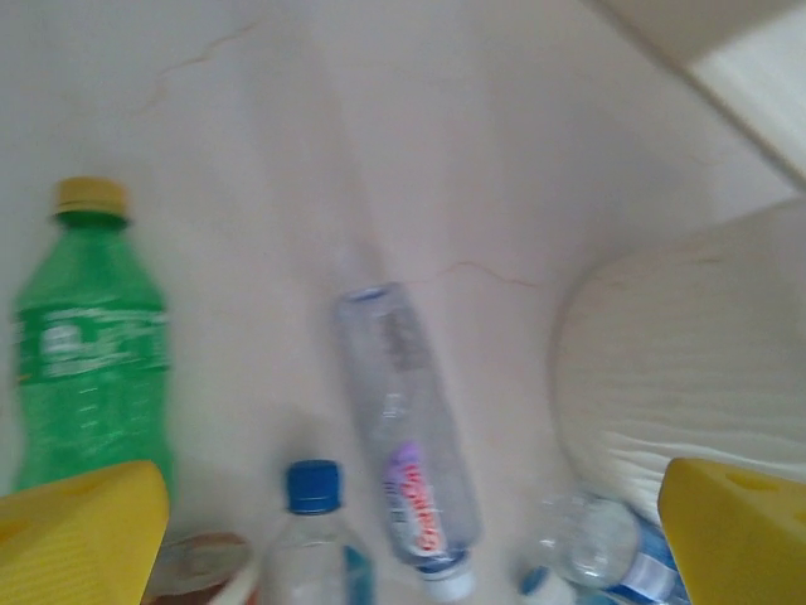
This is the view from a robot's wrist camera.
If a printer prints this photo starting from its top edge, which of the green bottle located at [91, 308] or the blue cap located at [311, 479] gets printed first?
the green bottle

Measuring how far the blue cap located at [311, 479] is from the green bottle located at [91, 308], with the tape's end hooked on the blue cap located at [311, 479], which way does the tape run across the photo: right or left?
left

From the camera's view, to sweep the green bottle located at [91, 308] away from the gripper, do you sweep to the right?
no

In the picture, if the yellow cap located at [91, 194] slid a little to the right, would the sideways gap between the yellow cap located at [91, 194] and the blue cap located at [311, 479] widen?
no

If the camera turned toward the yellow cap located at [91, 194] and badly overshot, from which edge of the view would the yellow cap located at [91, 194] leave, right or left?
right

